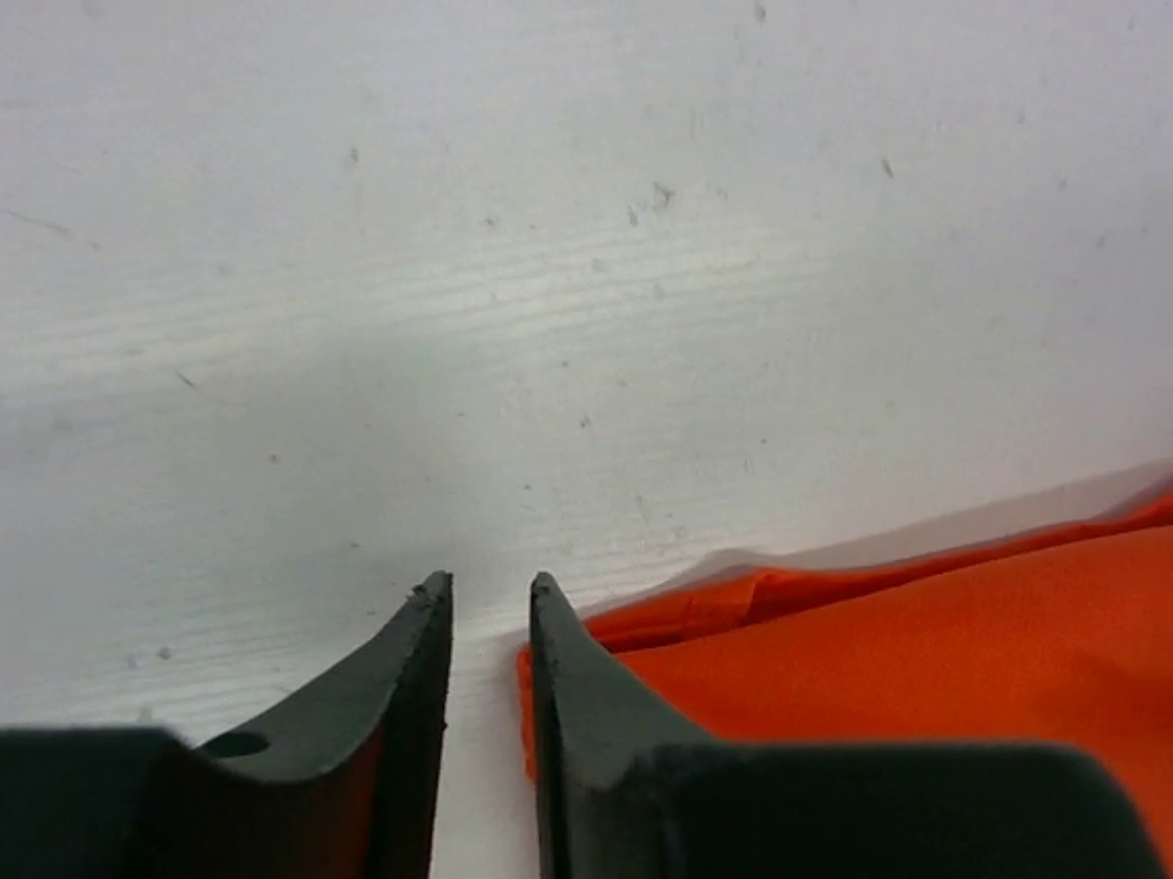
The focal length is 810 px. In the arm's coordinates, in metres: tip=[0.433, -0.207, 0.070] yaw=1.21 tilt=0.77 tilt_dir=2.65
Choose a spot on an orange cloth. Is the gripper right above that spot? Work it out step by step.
Orange cloth: at (1034, 637)
Going straight down, the gripper lands at: (465, 582)
Error right in the image ≈ 0.136 m
Error up in the image ≈ -0.012 m
Image right, in the arm's axes = (cos(yaw), sin(yaw)) = (cos(1.21), sin(1.21)) = (0.353, 0.936)
Image up, in the arm's axes = (-sin(yaw), cos(yaw)) = (-0.936, 0.353)
Move = error right × image right + error up × image up = 0.136 × (0.353, 0.936) + (-0.012) × (-0.936, 0.353) = (0.059, 0.123) m
Target = tip + move = (0.433, -0.207) + (0.059, 0.123) = (0.492, -0.084) m
Length of the move = √(0.059² + 0.123²) = 0.136 m
Lined up (within 0.02 m)? 0.136 ≥ 0.02, so no
